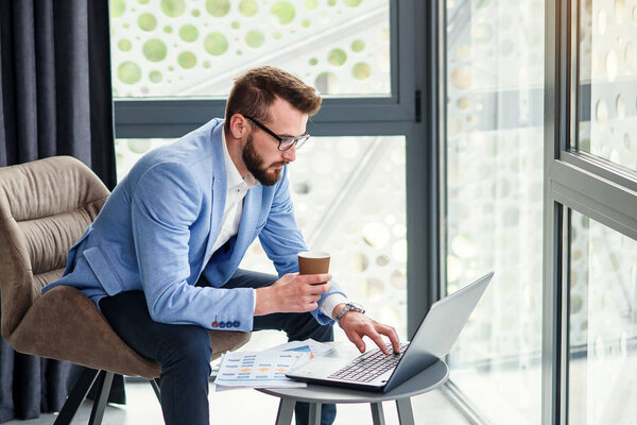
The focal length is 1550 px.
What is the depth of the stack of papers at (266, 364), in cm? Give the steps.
Endpoints: (219, 362), (332, 347)
Physical size ≈ 28.9 cm
Apparent size = √((332 - 219)² + (362 - 347)²) = 114 px
Distance from the camera = focal length · physical size / apparent size = 1550 · 28.9 / 114 = 392.9 cm
